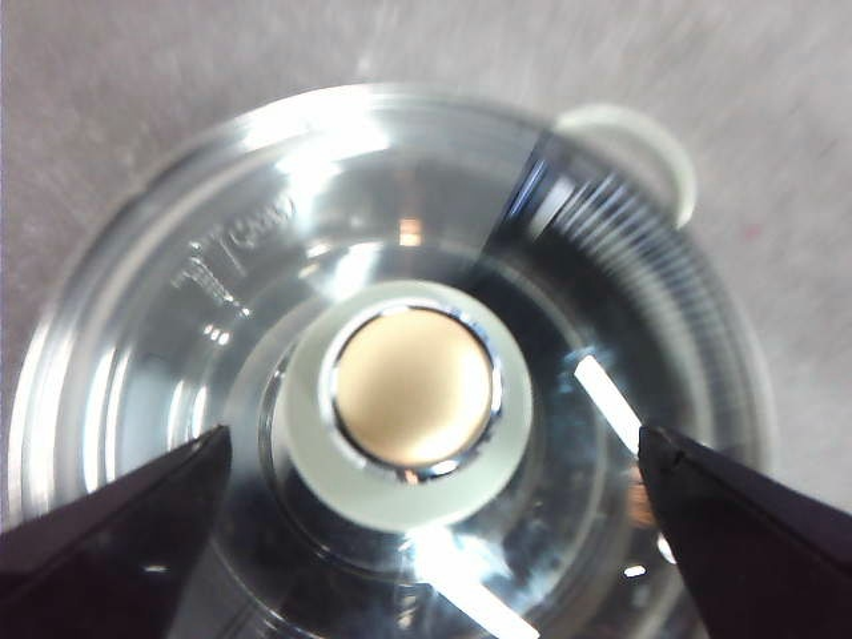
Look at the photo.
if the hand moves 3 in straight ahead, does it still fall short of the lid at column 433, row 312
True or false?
False
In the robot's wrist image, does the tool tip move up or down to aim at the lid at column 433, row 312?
The answer is up.
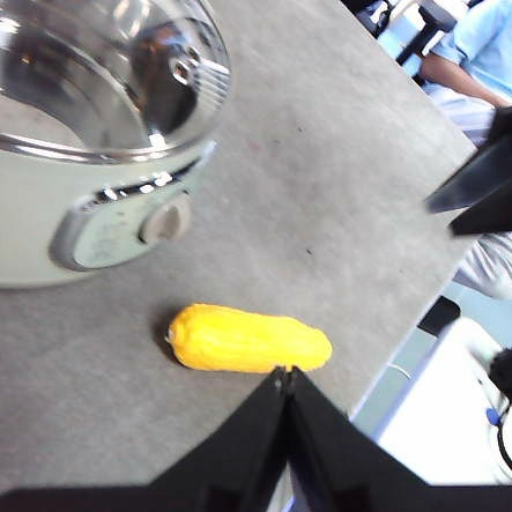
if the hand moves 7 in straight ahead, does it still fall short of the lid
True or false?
True
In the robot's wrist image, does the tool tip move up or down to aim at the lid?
The answer is up.
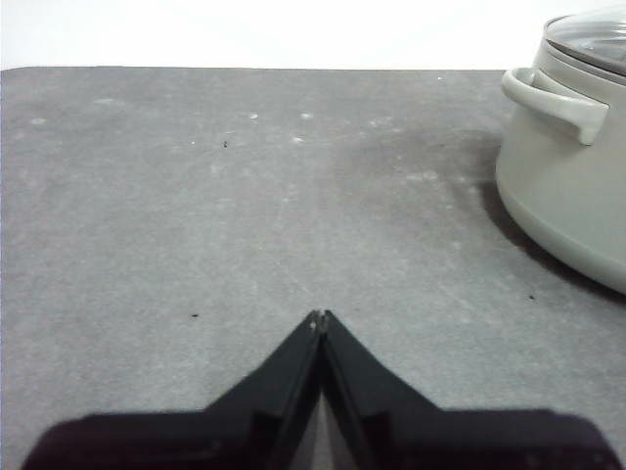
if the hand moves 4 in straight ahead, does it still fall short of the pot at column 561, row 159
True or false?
True
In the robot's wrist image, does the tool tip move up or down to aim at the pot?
The answer is up.
